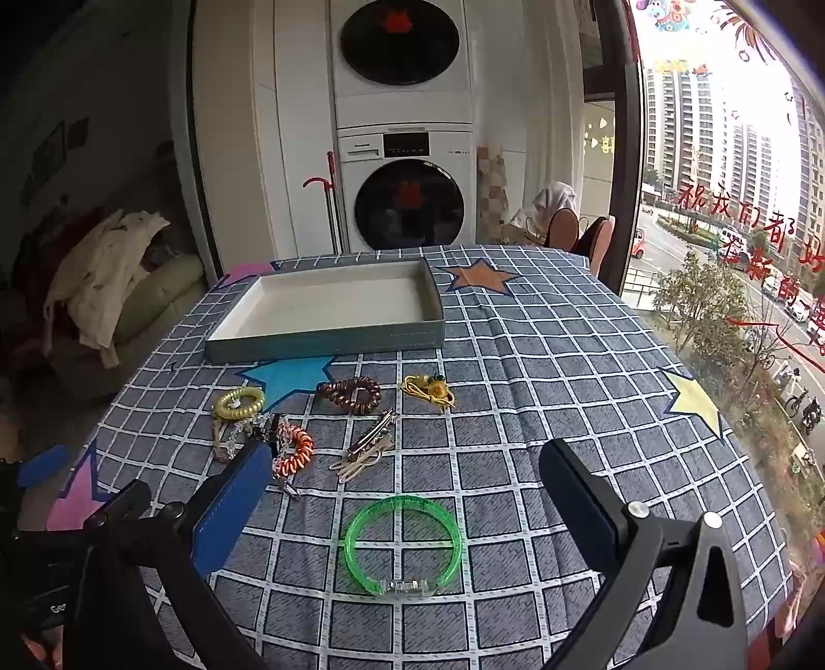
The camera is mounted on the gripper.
**Judging by the image, how wide do you think the brown coil at column 336, row 391 is in millimetres?**
47 mm wide.

**Judging from the image, how far is the blue star at column 282, row 378 from the shallow grey tray at column 385, row 305 in millimetres?**
183 mm

**Which has the lower depth value, the brown coil at column 336, row 391 or the blue star at column 282, row 378?**
The brown coil is the nearer one.

**i need the depth for the shallow grey tray
I need it in millimetres.**
It's about 445 mm away.

